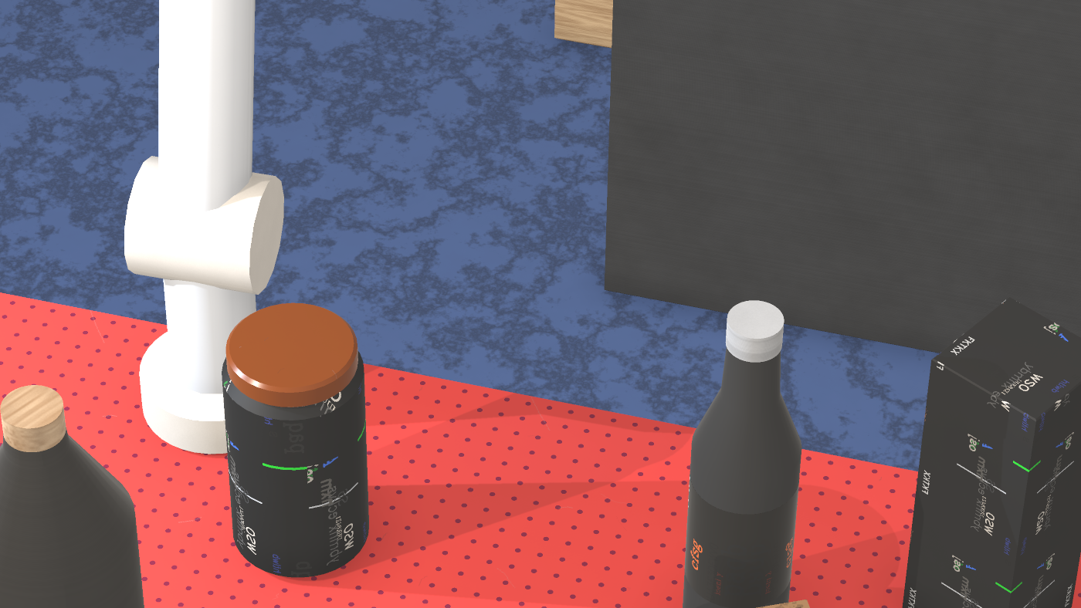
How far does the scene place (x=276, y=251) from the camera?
6.679ft

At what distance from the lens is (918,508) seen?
6.341ft

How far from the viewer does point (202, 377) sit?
2.060 meters

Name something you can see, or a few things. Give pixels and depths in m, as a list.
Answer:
- jar (296, 440): 1.925 m

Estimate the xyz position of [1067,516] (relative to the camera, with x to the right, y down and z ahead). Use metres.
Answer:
(0.291, 0.118, 1.923)

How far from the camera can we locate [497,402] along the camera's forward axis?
2.117 metres

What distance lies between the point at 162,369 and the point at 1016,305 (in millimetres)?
524

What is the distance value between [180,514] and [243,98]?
0.258 metres

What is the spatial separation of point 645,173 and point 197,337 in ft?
4.547

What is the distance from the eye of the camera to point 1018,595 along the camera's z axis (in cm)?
192.3

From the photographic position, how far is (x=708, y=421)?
73.90 inches

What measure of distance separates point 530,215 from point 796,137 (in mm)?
386

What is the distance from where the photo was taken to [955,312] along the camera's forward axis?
339.4cm

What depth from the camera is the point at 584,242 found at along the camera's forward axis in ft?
11.670

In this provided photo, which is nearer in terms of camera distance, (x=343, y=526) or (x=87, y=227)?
(x=343, y=526)

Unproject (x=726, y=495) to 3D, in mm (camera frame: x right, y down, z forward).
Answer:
(101, 104, 1881)

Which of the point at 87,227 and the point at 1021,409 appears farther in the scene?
the point at 87,227

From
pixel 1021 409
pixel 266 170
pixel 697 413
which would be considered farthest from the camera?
pixel 266 170
